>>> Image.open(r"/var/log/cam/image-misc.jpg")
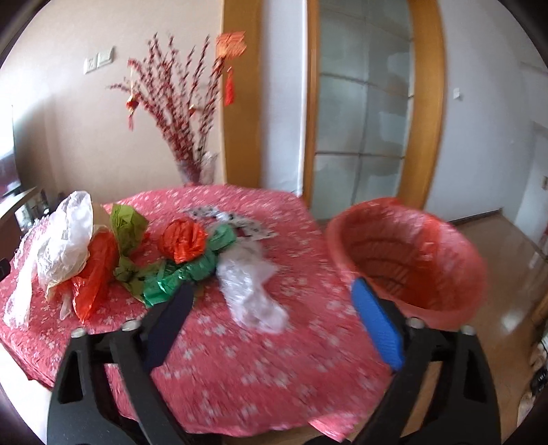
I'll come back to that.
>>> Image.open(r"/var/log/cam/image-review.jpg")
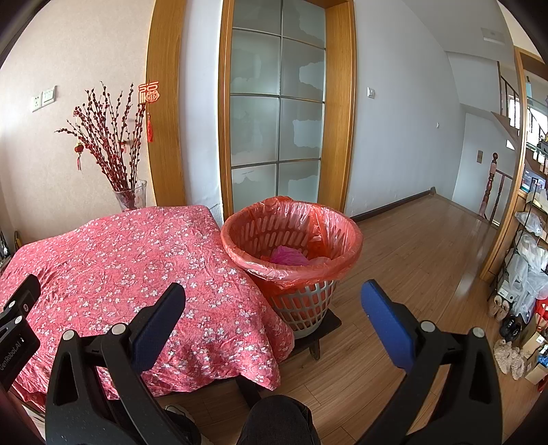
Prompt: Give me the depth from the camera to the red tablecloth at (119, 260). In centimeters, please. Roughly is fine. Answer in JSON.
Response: {"answer_cm": 33}

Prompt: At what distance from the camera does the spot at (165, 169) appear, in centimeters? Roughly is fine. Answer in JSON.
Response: {"answer_cm": 91}

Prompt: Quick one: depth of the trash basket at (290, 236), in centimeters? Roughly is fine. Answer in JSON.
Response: {"answer_cm": 58}

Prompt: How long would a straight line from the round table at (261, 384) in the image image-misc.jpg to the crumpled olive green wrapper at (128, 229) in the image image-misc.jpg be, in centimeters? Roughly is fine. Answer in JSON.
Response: {"answer_cm": 24}

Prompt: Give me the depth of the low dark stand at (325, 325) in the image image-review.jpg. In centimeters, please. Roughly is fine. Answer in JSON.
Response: {"answer_cm": 51}

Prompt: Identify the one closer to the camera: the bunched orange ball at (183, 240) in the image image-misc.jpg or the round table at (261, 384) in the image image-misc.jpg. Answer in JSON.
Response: {"answer": "round table"}

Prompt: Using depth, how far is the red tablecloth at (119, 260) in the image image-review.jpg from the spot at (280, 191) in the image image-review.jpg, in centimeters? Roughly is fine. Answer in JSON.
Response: {"answer_cm": 149}

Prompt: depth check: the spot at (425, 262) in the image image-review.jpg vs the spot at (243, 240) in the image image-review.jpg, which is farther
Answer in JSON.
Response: {"answer": "spot at (425, 262) in the image image-review.jpg"}

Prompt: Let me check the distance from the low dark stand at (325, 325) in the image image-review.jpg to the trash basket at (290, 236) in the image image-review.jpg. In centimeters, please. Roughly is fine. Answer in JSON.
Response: {"answer_cm": 27}

